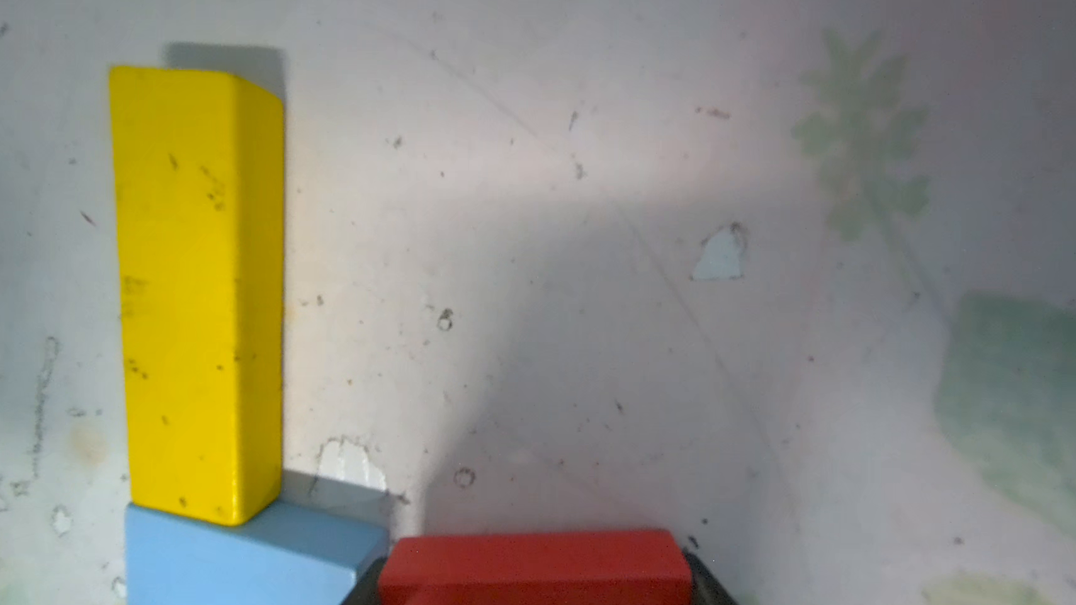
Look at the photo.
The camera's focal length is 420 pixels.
[request] What's the biggest dimension of the deeper yellow block @ (197,126)?
A: 13.8 cm
B: 8.9 cm
[reply] B: 8.9 cm
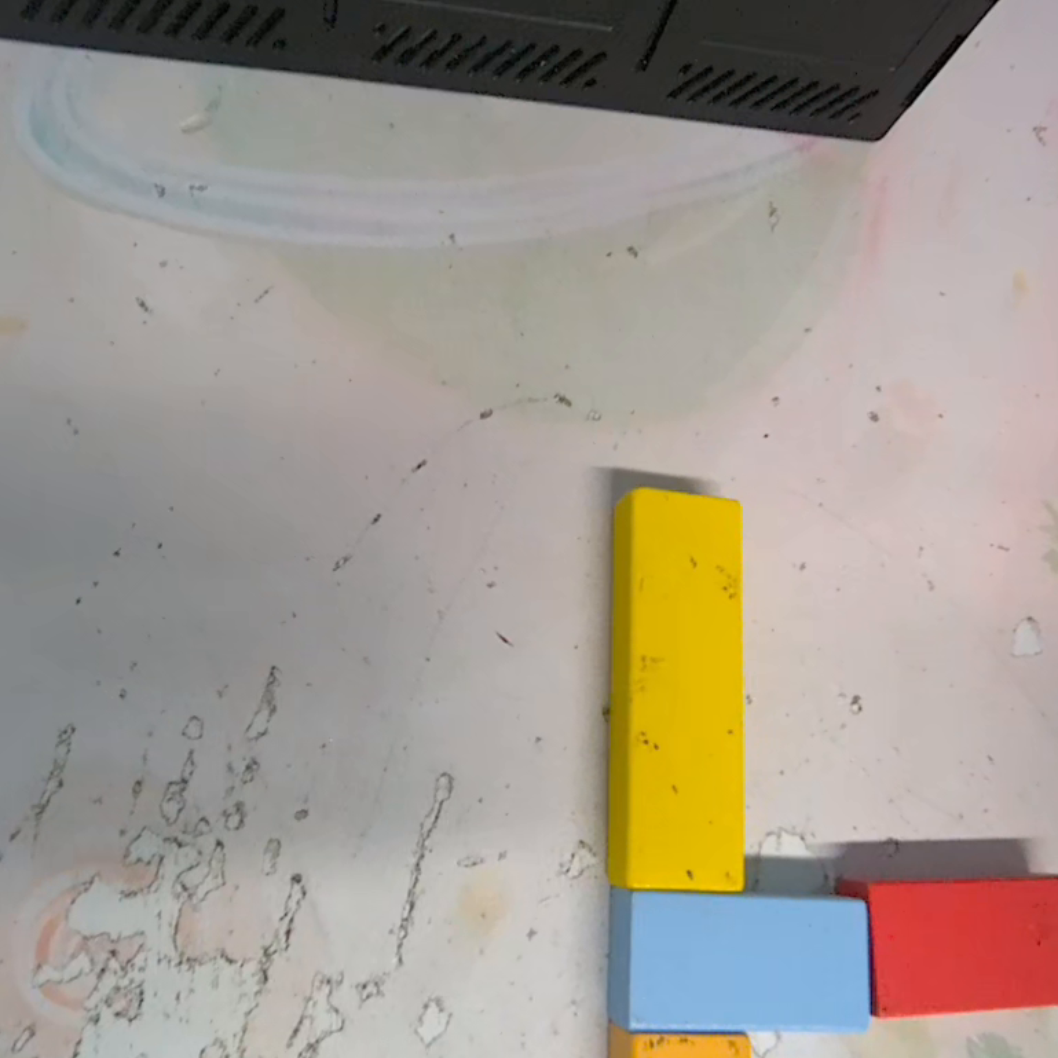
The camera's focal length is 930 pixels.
[request] What's the biggest dimension of the light blue block @ (718,959)?
A: 6.2 cm
B: 13.5 cm
[reply] A: 6.2 cm
